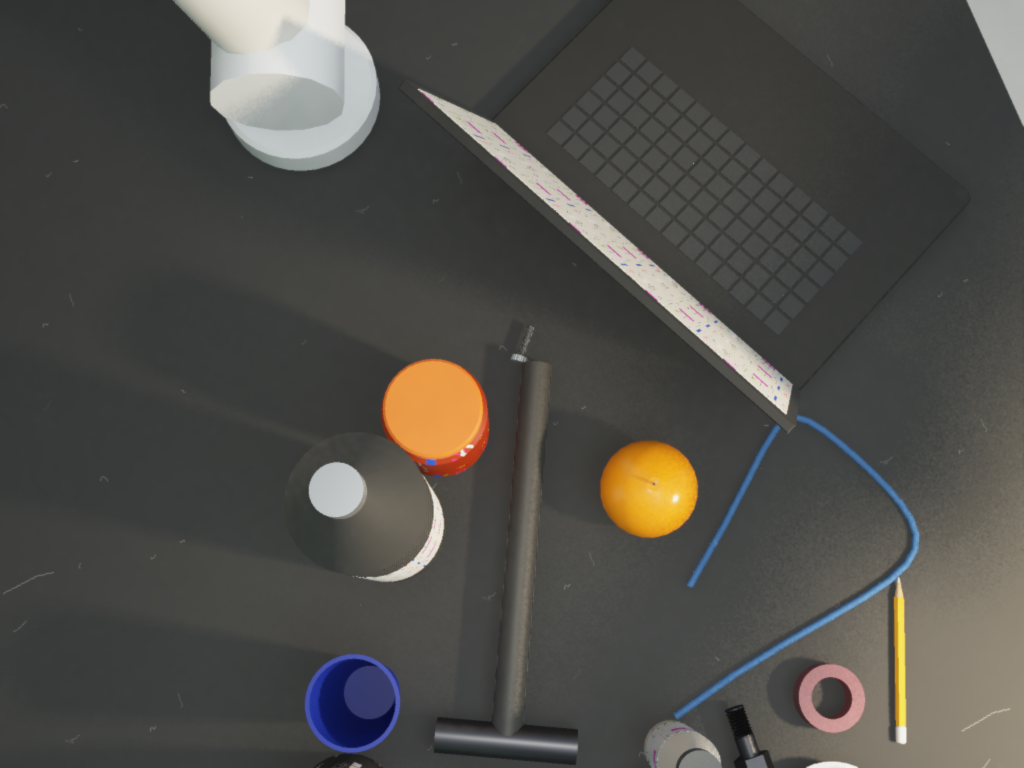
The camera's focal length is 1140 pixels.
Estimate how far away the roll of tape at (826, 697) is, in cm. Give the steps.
Physical span ≈ 5.5 cm
Endpoints: (793, 697), (864, 697)
Span in pixels = 864 - 793 = 71 px
Distance from the camera = focal length × physical span / span in pixels = 1140 × 5.5 / 71 = 88.3 cm
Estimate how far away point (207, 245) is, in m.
0.976
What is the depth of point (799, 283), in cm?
95.8
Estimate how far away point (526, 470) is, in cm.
91.4
